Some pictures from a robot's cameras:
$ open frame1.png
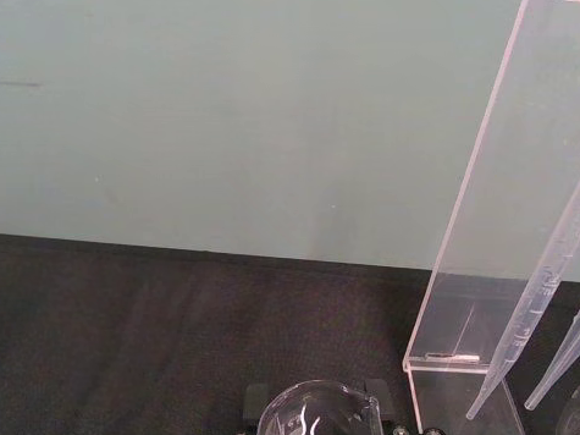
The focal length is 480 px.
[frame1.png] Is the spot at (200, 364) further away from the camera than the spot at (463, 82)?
no
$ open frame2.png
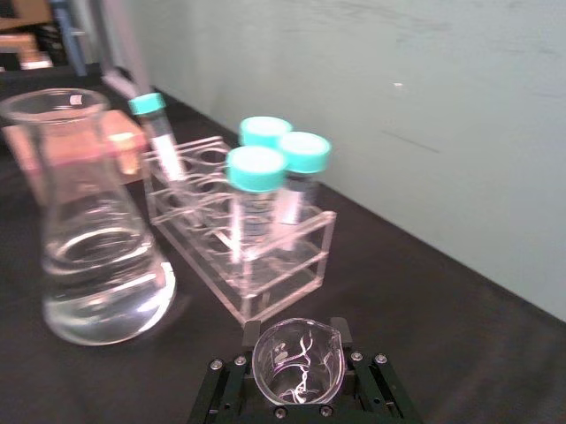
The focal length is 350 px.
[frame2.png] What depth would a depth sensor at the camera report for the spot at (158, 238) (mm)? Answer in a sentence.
The camera is separated from the spot at (158, 238) by 321 millimeters.
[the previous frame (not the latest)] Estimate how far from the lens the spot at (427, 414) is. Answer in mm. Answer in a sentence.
The range from the camera to the spot at (427, 414) is 221 millimeters.
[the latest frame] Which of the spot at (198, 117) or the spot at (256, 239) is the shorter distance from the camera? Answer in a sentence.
Between the spot at (198, 117) and the spot at (256, 239), the one that comes first in depth is the spot at (256, 239).
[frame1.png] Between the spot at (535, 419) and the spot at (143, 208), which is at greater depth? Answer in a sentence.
Of the spot at (535, 419) and the spot at (143, 208), the one farther from the camera is the spot at (143, 208).
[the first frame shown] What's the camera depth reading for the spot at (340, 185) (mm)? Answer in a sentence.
The spot at (340, 185) has a depth from the camera of 592 millimeters.
